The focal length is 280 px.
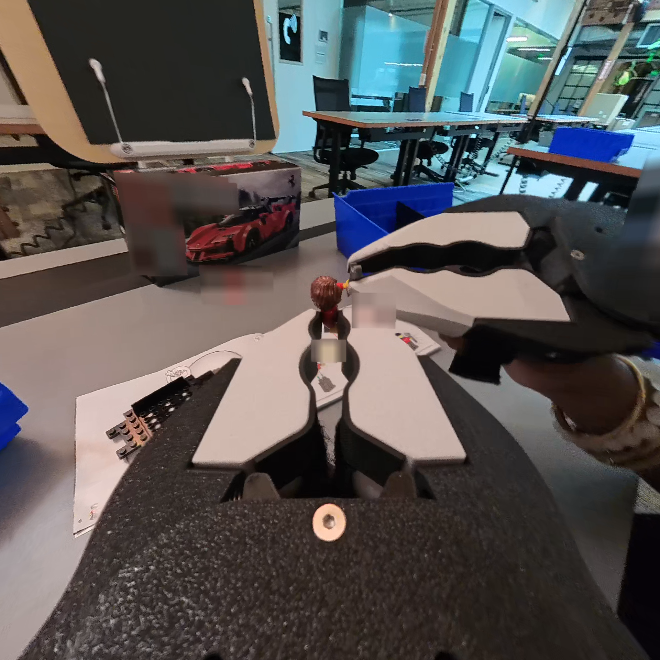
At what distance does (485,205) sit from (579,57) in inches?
312.35

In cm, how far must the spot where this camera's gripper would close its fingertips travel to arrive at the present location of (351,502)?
10.1

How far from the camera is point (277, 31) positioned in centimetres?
389.9

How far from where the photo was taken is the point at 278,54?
4051 millimetres

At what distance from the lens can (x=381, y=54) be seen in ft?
15.094

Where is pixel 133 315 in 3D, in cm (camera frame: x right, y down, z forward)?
(-25.6, -1.9, 36.1)

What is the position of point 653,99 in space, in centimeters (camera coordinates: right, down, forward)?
(543.2, -387.5, 464.8)

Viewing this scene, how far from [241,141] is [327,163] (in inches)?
103.50

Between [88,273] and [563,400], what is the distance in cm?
59.3

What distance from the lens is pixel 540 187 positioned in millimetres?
2529

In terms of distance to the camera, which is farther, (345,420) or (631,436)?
(631,436)

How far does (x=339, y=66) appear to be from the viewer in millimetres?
4731

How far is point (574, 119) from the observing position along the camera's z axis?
14.736 feet

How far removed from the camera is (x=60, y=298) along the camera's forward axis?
1.231ft

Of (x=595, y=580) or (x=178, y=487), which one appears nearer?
(x=178, y=487)

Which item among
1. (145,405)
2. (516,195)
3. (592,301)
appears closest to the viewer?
(592,301)

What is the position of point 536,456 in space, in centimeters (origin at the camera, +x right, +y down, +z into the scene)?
(18.7, 11.4, 25.1)

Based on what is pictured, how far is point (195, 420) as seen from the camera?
0.074 m

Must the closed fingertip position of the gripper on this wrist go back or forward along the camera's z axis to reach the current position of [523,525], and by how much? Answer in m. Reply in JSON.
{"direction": "back", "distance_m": 0.092}

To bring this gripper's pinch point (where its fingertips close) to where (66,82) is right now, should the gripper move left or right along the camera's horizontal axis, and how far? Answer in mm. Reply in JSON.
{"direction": "left", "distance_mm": 316}

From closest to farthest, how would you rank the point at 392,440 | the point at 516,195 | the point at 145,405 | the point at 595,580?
the point at 392,440, the point at 516,195, the point at 595,580, the point at 145,405

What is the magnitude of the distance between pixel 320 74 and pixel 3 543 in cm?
622.4

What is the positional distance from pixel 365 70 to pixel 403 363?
6.282 m

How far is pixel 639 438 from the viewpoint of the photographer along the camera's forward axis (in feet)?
0.529

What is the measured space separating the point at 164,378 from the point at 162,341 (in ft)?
0.193

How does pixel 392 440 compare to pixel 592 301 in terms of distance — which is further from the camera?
pixel 592 301

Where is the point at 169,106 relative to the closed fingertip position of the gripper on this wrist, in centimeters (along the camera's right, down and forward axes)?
(-23.0, -31.3, 25.4)
